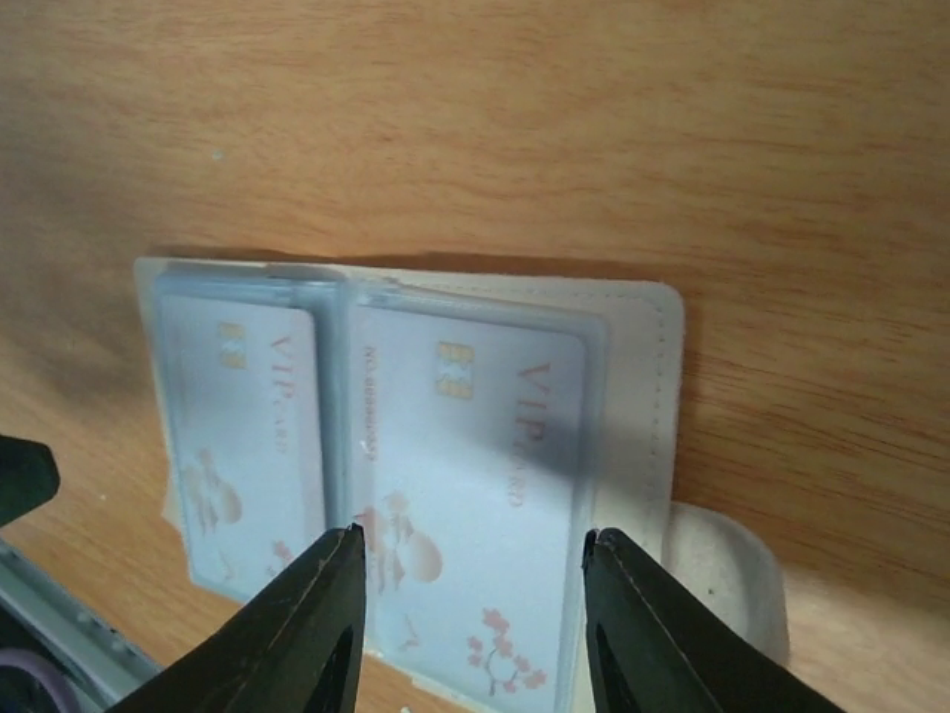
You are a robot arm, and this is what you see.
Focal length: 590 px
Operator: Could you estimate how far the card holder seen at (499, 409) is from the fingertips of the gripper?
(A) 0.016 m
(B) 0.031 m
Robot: B
